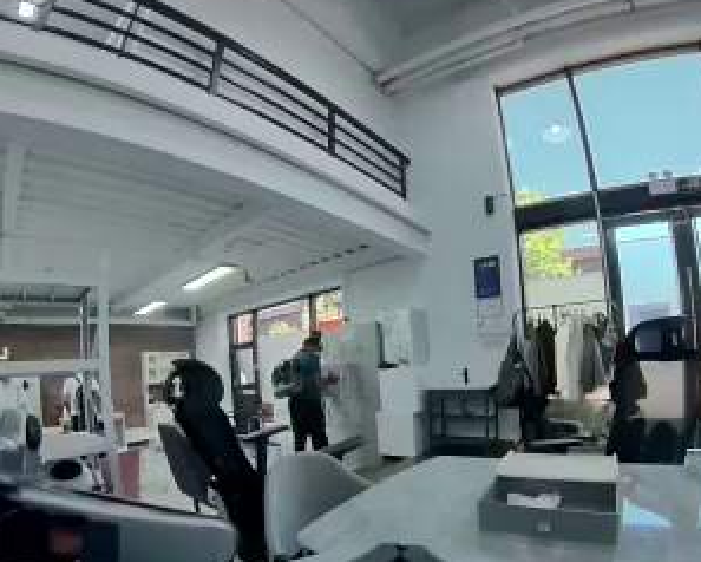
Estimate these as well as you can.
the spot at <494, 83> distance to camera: 423 cm
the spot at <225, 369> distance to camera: 571 cm
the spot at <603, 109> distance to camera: 345 cm
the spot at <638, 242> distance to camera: 303 cm
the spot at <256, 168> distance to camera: 267 cm
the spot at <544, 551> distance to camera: 38 cm
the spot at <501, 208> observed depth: 380 cm
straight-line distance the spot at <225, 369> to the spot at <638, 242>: 597 cm
